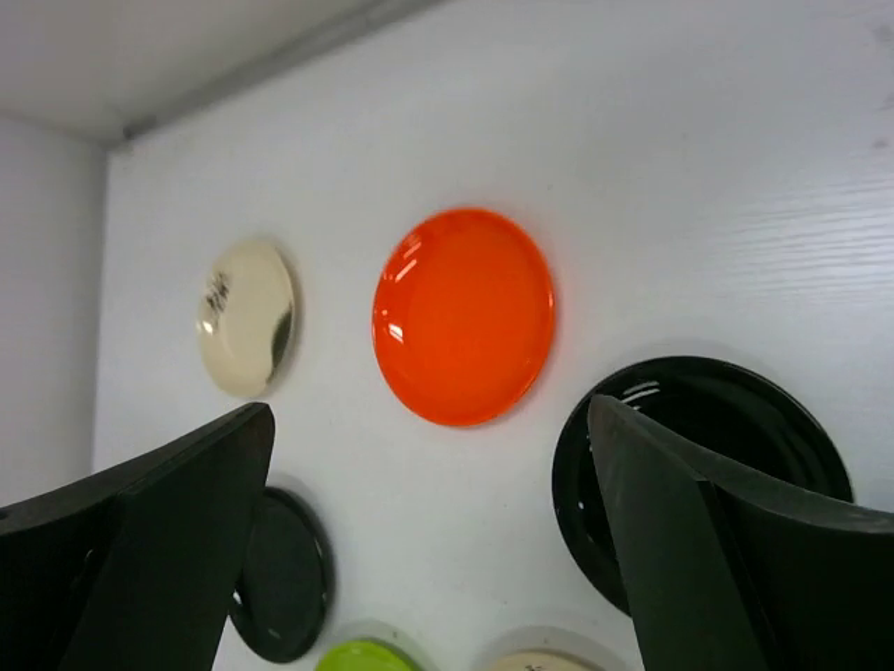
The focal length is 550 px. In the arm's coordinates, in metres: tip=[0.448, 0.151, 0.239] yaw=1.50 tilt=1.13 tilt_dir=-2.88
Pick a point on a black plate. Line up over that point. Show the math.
Black plate: at (721, 406)
Going straight down, the gripper lands at: (649, 414)
Gap right in the picture ≈ 0.041 m
Gap up in the picture ≈ 0.003 m
Picture right, in the arm's axes = (cos(yaw), sin(yaw)) = (cos(1.50), sin(1.50)) = (0.071, 0.997)
Picture up, in the arm's axes = (-sin(yaw), cos(yaw)) = (-0.997, 0.071)
Move = gap right × picture right + gap up × picture up = 0.041 × (0.071, 0.997) + 0.003 × (-0.997, 0.071) = (0.000, 0.041) m
Goal = tip + move = (0.448, 0.151) + (0.000, 0.041) = (0.448, 0.192) m
Length of the move = √(0.000² + 0.041²) = 0.041 m
Lined up before moving (within 0.02 m)? 0.041 ≥ 0.02, so no
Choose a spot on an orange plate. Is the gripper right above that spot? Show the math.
Orange plate: at (464, 311)
Going straight down, the gripper lands at: (649, 414)
Gap right in the picture ≈ -0.121 m
Gap up in the picture ≈ 0.075 m
Picture right, in the arm's axes = (cos(yaw), sin(yaw)) = (cos(1.50), sin(1.50)) = (0.071, 0.997)
Picture up, in the arm's axes = (-sin(yaw), cos(yaw)) = (-0.997, 0.071)
Move = gap right × picture right + gap up × picture up = -0.121 × (0.071, 0.997) + 0.075 × (-0.997, 0.071) = (-0.083, -0.115) m
Goal = tip + move = (0.448, 0.151) + (-0.083, -0.115) = (0.365, 0.036) m
Length of the move = √((-0.083)² + (-0.115)²) = 0.142 m
Lined up (within 0.02 m)? 0.142 ≥ 0.02, so no
